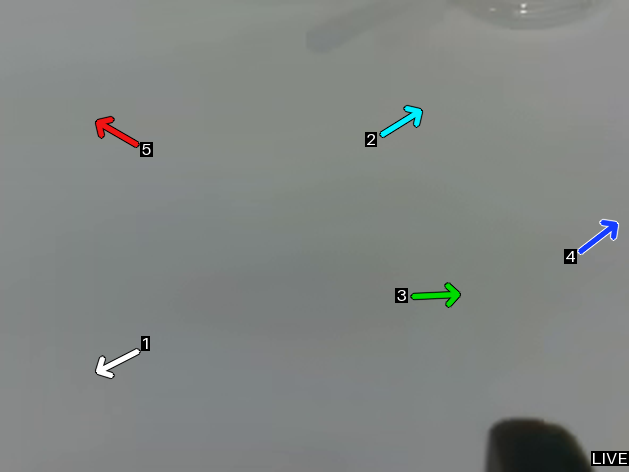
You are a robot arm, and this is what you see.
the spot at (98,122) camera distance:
53.2 centimeters
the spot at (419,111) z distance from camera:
53.3 centimeters
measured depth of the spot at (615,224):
51.2 centimeters
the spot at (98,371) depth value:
48.8 centimeters
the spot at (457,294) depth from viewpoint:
50.0 centimeters
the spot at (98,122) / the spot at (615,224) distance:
21.1 centimeters
